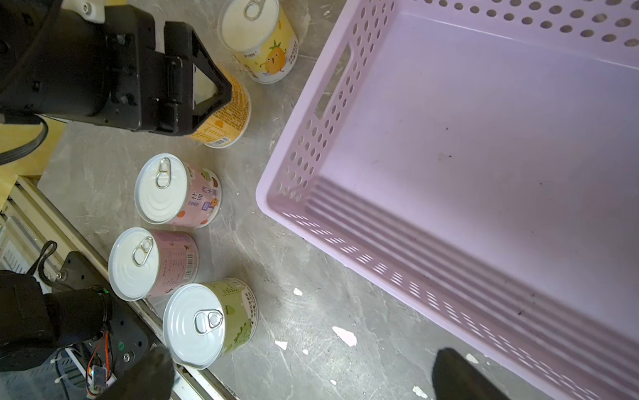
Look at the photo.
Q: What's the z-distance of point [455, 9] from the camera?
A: 28.0 centimetres.
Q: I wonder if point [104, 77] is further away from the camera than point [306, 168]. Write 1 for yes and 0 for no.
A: 0
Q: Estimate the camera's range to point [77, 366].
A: 34.6 centimetres.
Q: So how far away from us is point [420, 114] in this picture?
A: 29.7 centimetres.
